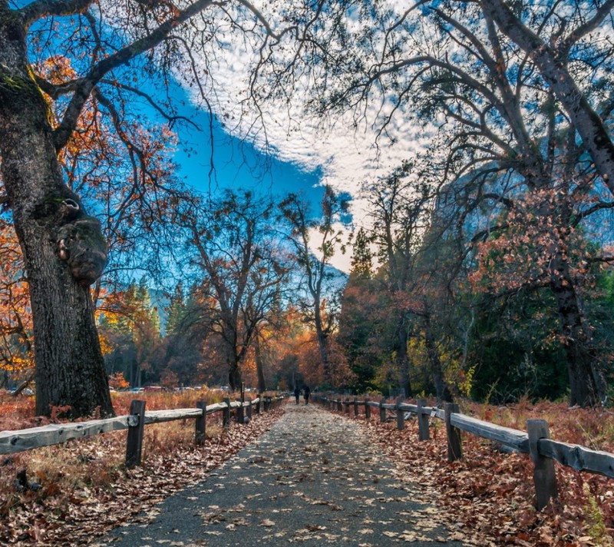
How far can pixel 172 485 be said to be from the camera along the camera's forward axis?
20.5 ft

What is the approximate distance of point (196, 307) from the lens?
28.0m

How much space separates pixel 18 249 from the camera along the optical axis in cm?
1429

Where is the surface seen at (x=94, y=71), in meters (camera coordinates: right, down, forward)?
(-3.98, -3.77, 8.41)

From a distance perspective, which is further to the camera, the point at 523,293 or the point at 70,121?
the point at 523,293

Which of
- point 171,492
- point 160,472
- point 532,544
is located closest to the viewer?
point 532,544

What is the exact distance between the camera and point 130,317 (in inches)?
687

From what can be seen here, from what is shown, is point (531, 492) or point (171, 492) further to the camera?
point (171, 492)

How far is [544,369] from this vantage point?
25047 millimetres

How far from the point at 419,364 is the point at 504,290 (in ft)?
35.5

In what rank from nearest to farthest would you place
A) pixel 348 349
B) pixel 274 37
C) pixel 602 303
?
pixel 274 37 → pixel 602 303 → pixel 348 349

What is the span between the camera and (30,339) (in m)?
15.4

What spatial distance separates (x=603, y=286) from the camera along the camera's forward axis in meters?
24.4

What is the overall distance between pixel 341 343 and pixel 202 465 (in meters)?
35.9

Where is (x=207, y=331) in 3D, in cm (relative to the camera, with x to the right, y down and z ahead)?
(-642, 375, 2903)

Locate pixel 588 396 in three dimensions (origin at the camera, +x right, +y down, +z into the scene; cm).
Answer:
(718, 312, 1146)

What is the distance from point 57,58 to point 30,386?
15.8 metres

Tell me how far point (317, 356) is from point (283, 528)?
4069 centimetres

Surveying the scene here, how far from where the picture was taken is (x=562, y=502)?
14.5 feet

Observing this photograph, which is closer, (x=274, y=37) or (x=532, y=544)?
(x=532, y=544)

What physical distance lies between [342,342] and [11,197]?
123 ft

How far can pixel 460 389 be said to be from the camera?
1923 centimetres

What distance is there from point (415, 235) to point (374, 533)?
32.8ft
